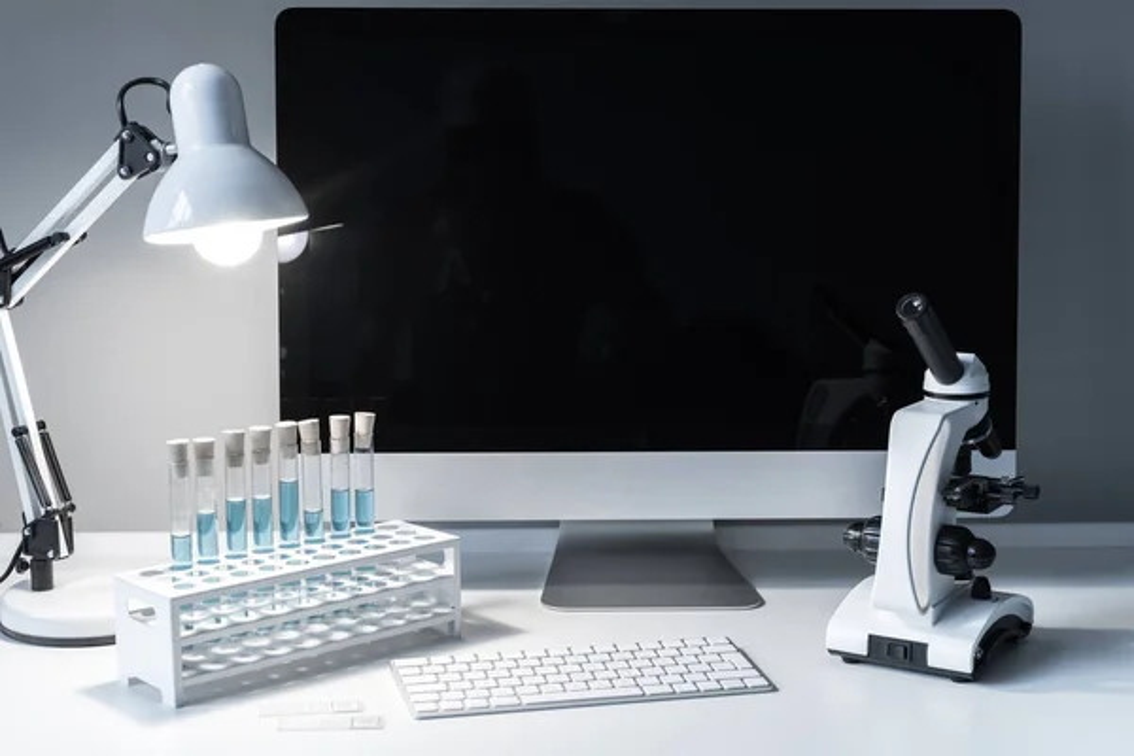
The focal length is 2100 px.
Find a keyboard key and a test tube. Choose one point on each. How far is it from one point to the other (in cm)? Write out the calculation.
Keyboard key: pixel (581, 696), depth: about 149.1 cm
Test tube: pixel (180, 505), depth: about 160.1 cm
Offset in the image plane: about 33.0 cm
Depth offset = 160.1 - 149.1 = 11.0 cm
Straight-line distance = sqrt(offset in the image plane^2 + depth offset^2) = sqrt(33.0^2 + 11.0^2) = 34.8 cm
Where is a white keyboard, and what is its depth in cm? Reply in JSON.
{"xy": [577, 675], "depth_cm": 152.8}
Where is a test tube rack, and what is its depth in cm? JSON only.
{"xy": [282, 605], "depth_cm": 157.2}
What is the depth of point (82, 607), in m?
1.65
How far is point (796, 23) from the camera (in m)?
1.78
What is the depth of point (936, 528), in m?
1.59
